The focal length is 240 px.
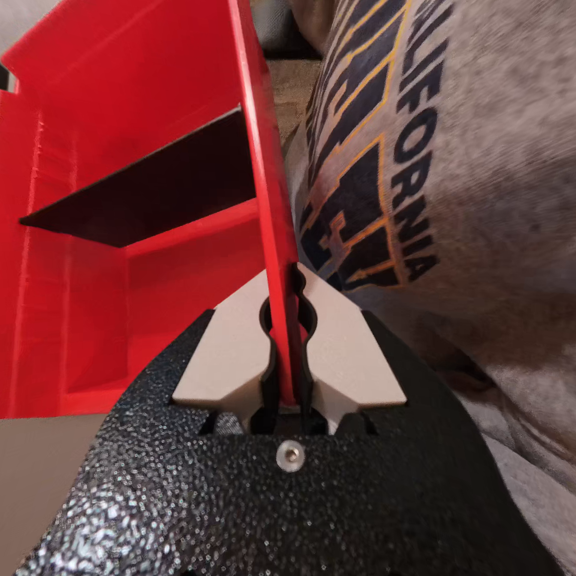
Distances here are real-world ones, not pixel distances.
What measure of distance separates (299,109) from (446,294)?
1.208 m

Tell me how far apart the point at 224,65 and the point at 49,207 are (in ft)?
0.607

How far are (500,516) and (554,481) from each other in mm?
202

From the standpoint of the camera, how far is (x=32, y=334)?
0.585ft

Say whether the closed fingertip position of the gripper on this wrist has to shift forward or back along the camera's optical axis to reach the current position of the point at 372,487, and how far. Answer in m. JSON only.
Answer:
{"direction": "back", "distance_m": 0.107}

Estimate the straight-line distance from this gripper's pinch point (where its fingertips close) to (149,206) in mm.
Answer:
123

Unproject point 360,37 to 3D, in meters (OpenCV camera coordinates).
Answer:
(0.045, -0.156, 0.151)

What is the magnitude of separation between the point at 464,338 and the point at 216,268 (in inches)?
8.26

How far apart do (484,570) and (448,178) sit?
0.126 metres

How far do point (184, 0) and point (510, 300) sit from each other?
0.301 meters

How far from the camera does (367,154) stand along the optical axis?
0.141 m

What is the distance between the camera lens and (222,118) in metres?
0.126

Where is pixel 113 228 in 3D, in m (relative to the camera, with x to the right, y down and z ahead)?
(-0.152, -0.052, 0.211)

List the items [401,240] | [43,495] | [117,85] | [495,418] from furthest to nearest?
[43,495] → [117,85] → [495,418] → [401,240]

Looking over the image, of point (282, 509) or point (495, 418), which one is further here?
point (495, 418)

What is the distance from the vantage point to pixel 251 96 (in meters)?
0.112

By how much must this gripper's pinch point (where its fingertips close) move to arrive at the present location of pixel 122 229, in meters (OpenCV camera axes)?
(-0.147, -0.036, 0.062)

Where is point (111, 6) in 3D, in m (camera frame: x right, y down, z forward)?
(-0.130, -0.207, 0.178)

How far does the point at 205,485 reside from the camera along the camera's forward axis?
45mm

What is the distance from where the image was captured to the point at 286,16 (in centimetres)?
31.7

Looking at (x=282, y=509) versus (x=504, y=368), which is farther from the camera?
(x=504, y=368)

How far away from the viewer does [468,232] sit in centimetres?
11.6

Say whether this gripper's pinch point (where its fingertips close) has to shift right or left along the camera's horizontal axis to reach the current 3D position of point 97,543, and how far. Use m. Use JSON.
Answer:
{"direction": "left", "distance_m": 0.031}

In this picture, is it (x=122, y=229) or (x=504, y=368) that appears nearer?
(x=504, y=368)

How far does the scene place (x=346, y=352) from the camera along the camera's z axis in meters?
0.078

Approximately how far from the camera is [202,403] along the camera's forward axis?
6.3 centimetres

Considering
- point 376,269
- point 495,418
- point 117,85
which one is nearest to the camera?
point 376,269
